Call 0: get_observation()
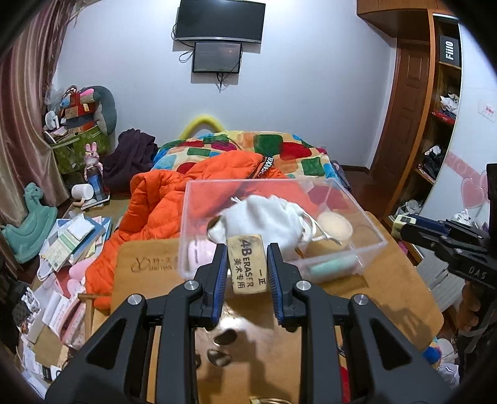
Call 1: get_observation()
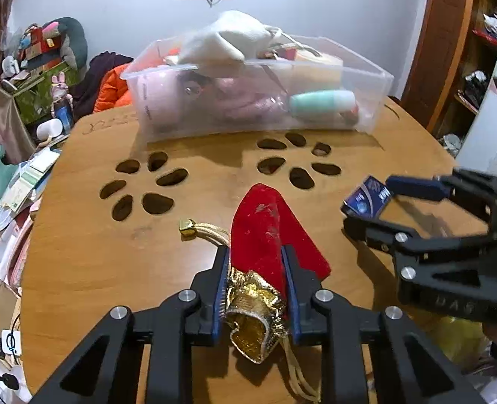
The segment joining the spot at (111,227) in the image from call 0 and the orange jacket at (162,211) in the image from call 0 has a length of 19.5 inches.
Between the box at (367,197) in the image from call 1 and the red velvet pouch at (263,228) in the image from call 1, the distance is 3.9 inches.
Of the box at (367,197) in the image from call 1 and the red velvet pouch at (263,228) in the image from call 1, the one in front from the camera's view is the red velvet pouch.
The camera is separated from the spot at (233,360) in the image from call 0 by 5.9 inches.
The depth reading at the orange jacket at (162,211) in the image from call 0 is 13.8 inches.
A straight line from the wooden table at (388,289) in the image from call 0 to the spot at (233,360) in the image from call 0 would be 10.2 inches long.
